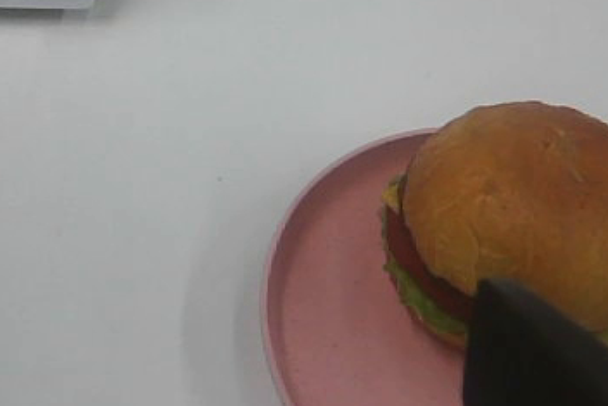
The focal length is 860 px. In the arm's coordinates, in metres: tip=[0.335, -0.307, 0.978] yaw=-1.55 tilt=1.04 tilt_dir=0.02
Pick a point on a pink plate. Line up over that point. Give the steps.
Pink plate: pixel (354, 374)
Going straight down, the gripper lands: below the image
Error right in the image ≈ 0.065 m
Error up in the image ≈ 0.087 m
Image right, in the arm's axes = (cos(yaw), sin(yaw)) = (cos(-1.55), sin(-1.55)) = (0.021, -1.000)
Image up, in the arm's axes = (-sin(yaw), cos(yaw)) = (1.000, 0.021)
Move = error right · image right + error up · image up = 0.065 · (0.021, -1.000) + 0.087 · (1.000, 0.021) = (0.088, -0.063) m
New position = tip + move = (0.335, -0.307) + (0.088, -0.063) = (0.423, -0.370) m
Distance to move = √(0.088² + (-0.063)²) = 0.108 m
Lined up already (within 0.02 m)? 0.108 ≥ 0.02, so no
